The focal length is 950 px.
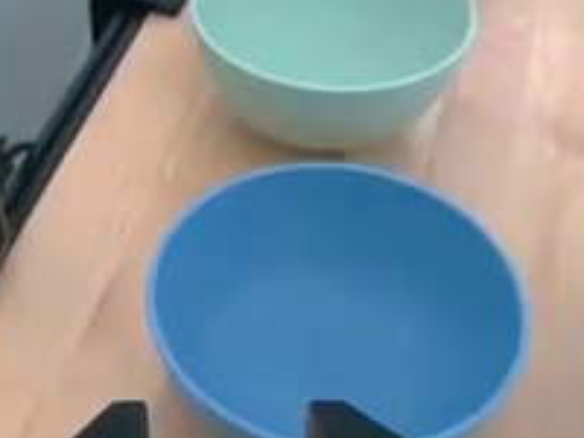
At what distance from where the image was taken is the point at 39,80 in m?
1.81

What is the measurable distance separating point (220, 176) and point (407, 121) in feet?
0.34

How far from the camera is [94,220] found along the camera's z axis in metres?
0.50

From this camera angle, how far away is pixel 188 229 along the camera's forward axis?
0.41 meters

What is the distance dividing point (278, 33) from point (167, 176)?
0.378 feet

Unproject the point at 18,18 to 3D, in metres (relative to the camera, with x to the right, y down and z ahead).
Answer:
(-0.576, -0.420, 1.952)

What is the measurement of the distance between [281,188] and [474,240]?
0.289 feet

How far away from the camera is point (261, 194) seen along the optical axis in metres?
0.44

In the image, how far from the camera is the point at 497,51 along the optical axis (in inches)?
24.92

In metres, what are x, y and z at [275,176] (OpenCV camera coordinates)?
(-0.009, -0.019, 0.437)

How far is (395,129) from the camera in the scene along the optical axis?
20.66 inches

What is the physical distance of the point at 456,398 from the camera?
393mm

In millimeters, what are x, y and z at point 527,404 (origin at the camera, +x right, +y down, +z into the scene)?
(104, 85, 443)

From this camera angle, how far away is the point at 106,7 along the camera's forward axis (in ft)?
2.10

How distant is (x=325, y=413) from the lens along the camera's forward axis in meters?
0.10
